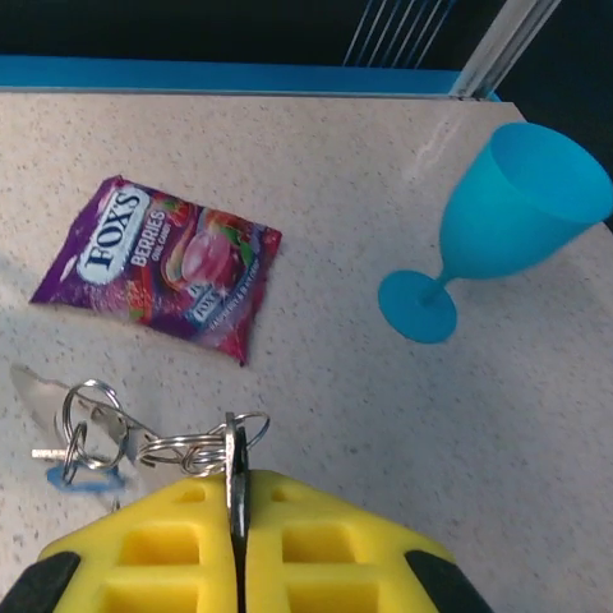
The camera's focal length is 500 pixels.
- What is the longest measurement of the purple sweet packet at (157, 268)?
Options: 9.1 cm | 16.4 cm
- 16.4 cm
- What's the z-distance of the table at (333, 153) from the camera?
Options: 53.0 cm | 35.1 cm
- 53.0 cm
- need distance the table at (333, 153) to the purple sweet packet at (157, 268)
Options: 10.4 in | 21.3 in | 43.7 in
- 10.4 in
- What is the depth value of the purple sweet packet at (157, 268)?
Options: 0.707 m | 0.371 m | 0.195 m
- 0.371 m
